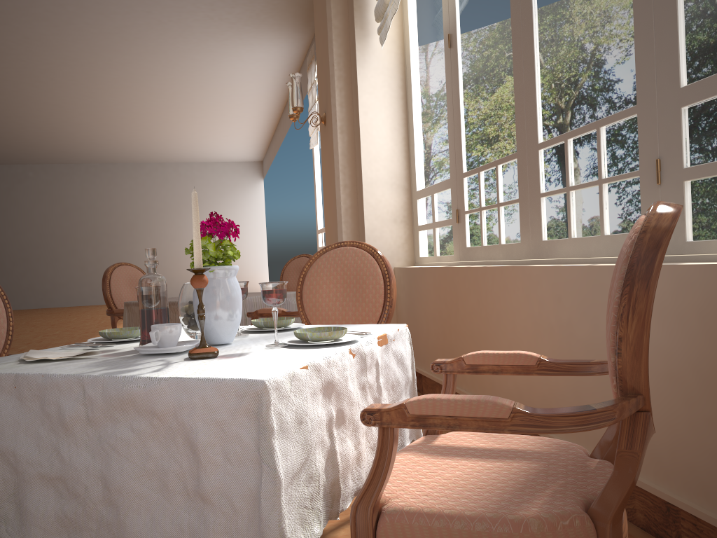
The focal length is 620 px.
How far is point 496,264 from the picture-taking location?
3.10m

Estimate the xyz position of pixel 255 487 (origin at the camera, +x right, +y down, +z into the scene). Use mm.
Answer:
(-158, 325, 956)

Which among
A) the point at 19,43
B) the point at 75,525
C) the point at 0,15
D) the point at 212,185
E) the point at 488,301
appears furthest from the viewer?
the point at 212,185

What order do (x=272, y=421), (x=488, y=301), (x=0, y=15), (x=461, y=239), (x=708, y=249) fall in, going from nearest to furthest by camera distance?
(x=272, y=421) → (x=708, y=249) → (x=488, y=301) → (x=461, y=239) → (x=0, y=15)

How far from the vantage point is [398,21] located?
4353 mm

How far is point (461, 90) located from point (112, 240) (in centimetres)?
1613

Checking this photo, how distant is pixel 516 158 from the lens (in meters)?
2.84

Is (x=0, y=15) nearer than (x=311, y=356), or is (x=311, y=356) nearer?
(x=311, y=356)

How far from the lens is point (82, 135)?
45.9 feet

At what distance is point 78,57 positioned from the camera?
29.4ft

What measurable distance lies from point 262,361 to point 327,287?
116 cm

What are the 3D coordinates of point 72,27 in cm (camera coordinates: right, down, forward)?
(-363, -316, 788)

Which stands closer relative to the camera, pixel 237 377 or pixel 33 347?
pixel 237 377

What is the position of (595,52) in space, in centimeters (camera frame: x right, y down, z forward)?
(85, -81, 224)

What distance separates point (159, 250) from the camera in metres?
18.0

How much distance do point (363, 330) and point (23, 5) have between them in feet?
24.8

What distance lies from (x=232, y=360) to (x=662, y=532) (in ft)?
4.60

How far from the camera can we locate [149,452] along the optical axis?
103 centimetres

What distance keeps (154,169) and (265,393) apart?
18.2m

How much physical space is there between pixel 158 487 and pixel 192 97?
11275 millimetres

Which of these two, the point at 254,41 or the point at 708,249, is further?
the point at 254,41

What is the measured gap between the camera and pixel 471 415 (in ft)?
3.22

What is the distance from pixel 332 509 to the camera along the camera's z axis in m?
1.15
